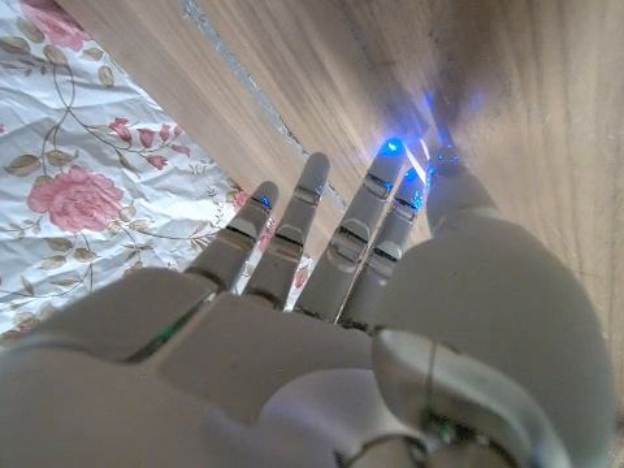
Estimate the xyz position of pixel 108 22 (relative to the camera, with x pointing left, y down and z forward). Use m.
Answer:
(0.193, -0.188, 0.317)

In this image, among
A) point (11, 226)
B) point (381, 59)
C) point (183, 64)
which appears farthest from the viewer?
point (11, 226)

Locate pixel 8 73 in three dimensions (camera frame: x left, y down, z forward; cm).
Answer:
(32.0, -15.8, 36.4)

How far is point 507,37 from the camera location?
0.096m

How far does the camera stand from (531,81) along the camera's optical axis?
100mm

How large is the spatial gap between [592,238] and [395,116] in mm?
117

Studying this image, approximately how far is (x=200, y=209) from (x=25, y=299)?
0.719 feet

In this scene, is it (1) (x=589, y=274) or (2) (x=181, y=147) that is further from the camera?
(2) (x=181, y=147)

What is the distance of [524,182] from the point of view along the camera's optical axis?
5.27 inches

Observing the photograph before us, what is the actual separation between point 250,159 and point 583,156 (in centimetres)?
32.2

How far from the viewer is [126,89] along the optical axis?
1.376 feet

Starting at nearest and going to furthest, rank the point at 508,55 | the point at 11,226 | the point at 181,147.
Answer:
the point at 508,55 < the point at 11,226 < the point at 181,147

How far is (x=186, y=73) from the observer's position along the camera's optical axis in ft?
0.956

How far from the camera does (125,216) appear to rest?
1.433 ft

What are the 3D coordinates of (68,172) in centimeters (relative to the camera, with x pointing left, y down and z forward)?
(29.0, -6.8, 39.7)

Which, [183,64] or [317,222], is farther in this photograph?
[317,222]

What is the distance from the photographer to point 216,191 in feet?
1.614

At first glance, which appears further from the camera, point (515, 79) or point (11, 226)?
point (11, 226)

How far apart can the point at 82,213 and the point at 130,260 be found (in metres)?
0.077

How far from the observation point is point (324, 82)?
0.580ft

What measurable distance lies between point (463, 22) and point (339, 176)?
15.6 centimetres

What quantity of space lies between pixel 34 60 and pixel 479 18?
466mm

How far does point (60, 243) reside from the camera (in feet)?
1.329
